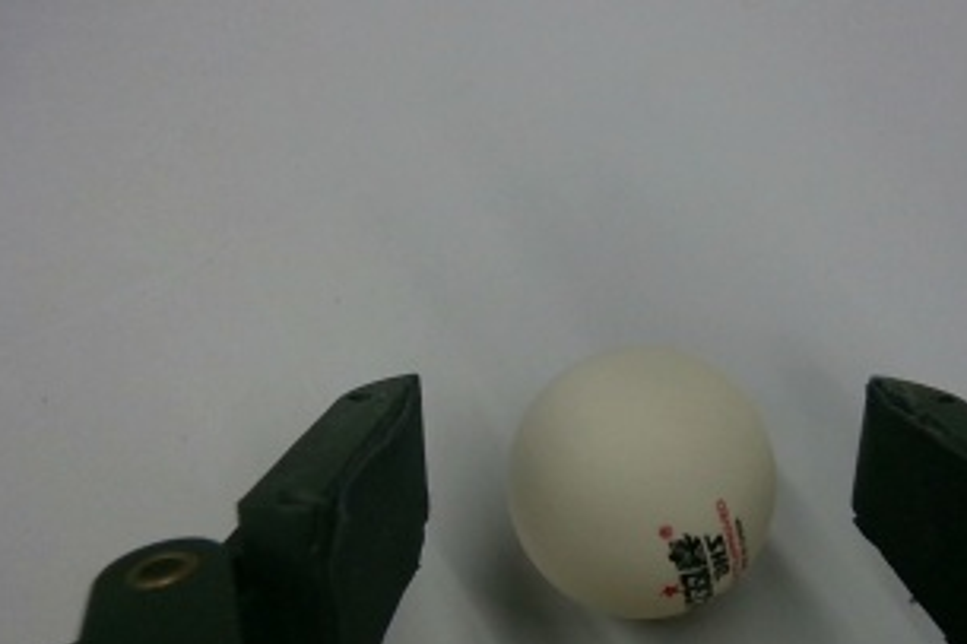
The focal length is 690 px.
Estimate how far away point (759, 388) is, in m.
0.132
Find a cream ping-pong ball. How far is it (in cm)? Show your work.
Pixel: (645, 474)
Opposite edges: (642, 350), (642, 617)
Span in the image = 617 - 350 = 267 px
Real span: about 3.6 cm
Depth = focal length * real span / span in the image = 690 * 3.6 / 267 = 9.3 cm
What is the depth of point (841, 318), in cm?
14.0
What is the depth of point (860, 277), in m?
0.144
